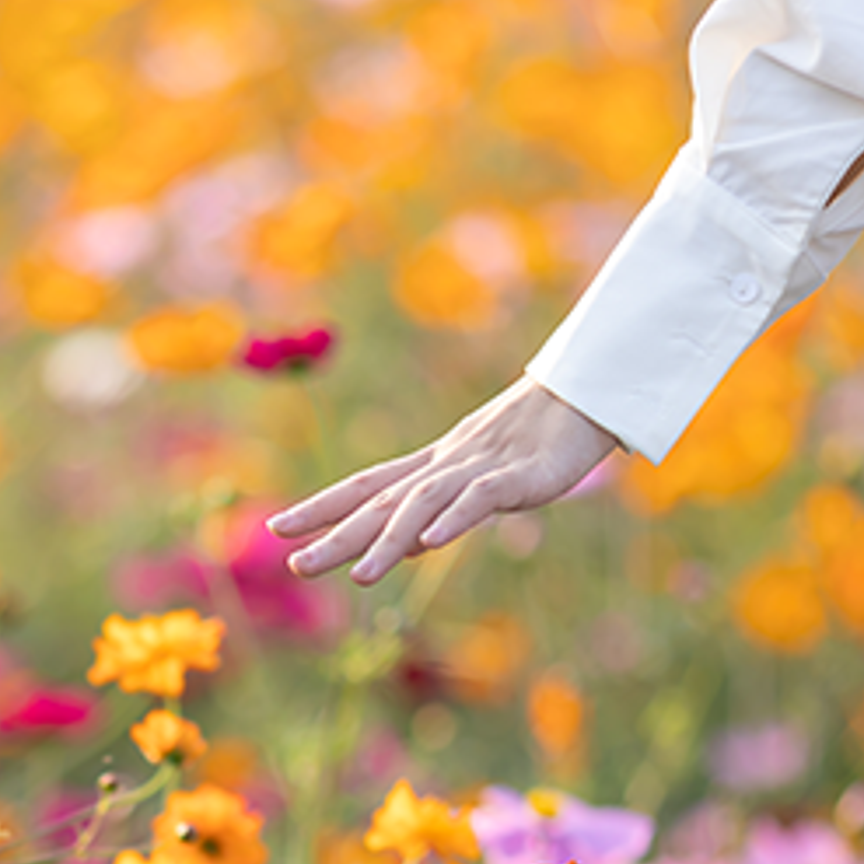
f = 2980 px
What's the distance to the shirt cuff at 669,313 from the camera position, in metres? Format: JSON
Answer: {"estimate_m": 1.387}
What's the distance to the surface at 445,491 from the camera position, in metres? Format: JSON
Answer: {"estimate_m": 1.342}
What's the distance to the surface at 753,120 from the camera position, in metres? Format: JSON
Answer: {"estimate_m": 1.381}
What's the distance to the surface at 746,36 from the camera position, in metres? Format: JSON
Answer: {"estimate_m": 1.378}
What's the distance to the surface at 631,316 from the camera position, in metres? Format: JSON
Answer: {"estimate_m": 1.382}
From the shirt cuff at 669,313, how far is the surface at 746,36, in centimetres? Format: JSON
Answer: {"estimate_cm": 13.2}
